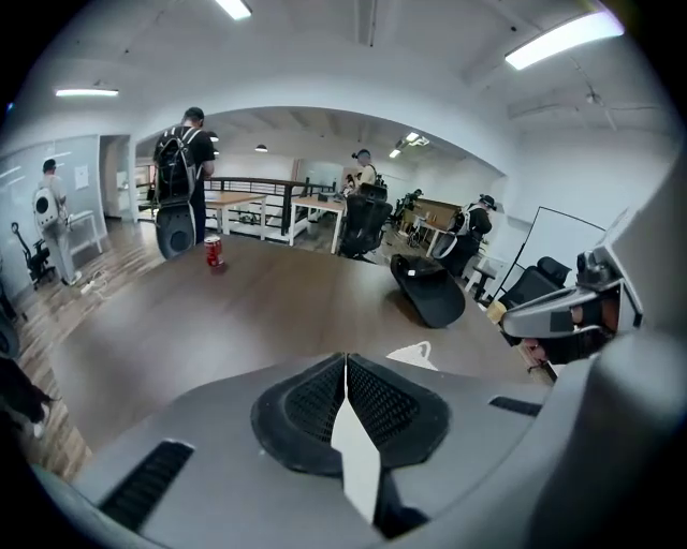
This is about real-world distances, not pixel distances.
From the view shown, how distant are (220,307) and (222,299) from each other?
0.087 ft

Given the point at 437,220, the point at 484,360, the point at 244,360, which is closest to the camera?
the point at 244,360

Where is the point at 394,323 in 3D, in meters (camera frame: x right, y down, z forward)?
(0.128, 0.125, 0.390)

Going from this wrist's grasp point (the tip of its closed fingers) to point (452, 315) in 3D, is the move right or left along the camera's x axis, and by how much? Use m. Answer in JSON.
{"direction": "right", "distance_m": 0.296}

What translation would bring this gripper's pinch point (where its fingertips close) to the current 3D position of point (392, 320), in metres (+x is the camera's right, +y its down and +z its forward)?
(0.117, 0.066, 0.291)

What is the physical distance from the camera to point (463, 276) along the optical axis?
111.57 inches

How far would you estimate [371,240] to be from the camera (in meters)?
1.954

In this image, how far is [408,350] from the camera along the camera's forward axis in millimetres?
292

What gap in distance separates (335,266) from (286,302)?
0.263m

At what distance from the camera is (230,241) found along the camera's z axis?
2.002 feet

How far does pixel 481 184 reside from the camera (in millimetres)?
2550

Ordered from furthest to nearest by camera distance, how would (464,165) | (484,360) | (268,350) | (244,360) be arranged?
(464,165) > (484,360) > (268,350) > (244,360)

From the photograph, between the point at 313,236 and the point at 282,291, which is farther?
the point at 313,236

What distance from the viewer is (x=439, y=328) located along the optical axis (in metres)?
0.397

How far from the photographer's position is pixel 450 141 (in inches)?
66.07

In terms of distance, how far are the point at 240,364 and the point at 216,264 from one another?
0.358 meters

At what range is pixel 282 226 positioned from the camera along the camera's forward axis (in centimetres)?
253.6

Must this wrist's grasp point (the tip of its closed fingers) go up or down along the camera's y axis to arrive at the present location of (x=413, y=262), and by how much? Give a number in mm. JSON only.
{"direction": "up", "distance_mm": 96}

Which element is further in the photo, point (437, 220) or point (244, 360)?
point (437, 220)

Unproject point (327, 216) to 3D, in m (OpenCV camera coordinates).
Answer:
(-0.538, -1.963, 5.229)

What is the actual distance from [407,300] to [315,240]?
2673 mm

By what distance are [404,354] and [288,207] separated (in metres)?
2.654

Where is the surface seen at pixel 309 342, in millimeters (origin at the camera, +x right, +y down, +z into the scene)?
(-67, 134, 299)

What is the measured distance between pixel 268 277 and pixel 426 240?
5.424 meters

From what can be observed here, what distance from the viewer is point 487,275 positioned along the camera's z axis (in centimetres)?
112.1

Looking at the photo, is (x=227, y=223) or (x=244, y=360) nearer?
(x=244, y=360)

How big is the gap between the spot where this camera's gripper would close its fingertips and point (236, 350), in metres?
0.256
